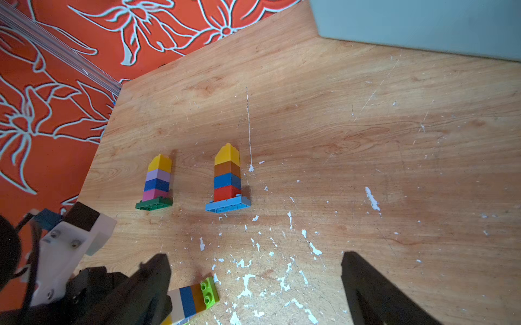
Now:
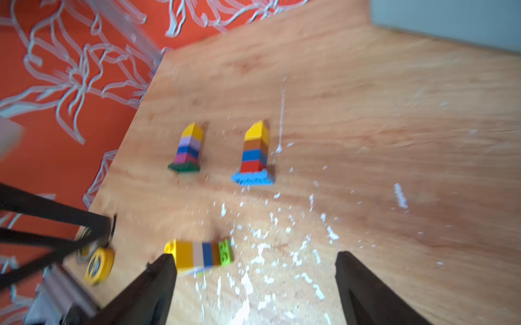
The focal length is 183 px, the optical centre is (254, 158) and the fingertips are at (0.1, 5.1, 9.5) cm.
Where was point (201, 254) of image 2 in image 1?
[180, 305]
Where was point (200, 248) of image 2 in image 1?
[179, 297]
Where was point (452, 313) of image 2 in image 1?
[439, 310]
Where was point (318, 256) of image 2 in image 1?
[305, 277]
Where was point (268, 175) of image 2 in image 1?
[243, 199]
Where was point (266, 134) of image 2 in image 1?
[235, 156]
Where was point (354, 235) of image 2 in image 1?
[336, 247]
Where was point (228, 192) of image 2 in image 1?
[205, 223]
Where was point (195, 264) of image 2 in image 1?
[176, 319]
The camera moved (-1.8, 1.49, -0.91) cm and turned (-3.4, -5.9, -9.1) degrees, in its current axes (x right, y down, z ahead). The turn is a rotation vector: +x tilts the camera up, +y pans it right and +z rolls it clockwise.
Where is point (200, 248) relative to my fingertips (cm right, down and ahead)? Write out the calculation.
In image 1: (179, 297)
Lens distortion: small, but non-square pixels can throw off triangulation
Depth ≈ 25.3 cm
Right of the camera ≈ -7.5 cm
Down from the camera ≈ 11.7 cm
From the fingertips = (right, down, depth) − fingertips = (-7.5, 11.7, 25.3) − (0.1, 5.1, 9.5) = (-7.6, 6.6, 15.8) cm
Would closing now pinch that exact spot? no
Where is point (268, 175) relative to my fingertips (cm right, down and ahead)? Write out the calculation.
In image 1: (243, 199)
Lens distortion: small, but non-square pixels can throw off triangulation
Depth ≈ 28.2 cm
Right of the camera = (x − centre x) × depth ÷ focal length = (268 − 254) × 28.2 ÷ 183 = 2.2 cm
Down from the camera = (y − centre y) × depth ÷ focal length = (175 − 158) × 28.2 ÷ 183 = 2.6 cm
From the fingertips = (right, down, depth) − fingertips = (2.2, 2.6, 28.2) − (0.1, 5.1, 9.5) = (2.1, -2.5, 18.7) cm
Would closing now pinch that exact spot? no
